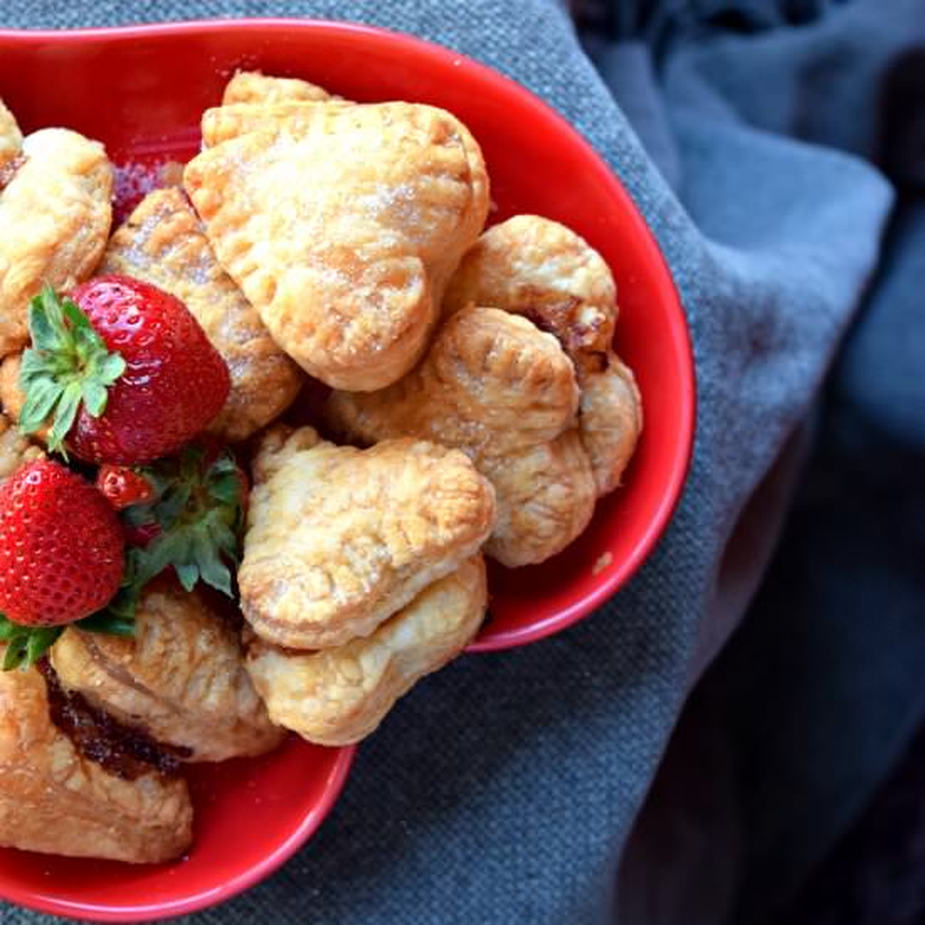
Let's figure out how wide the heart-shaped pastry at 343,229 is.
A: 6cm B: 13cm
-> A
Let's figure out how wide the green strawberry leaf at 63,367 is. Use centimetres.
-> 2cm
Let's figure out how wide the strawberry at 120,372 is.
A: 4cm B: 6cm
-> A
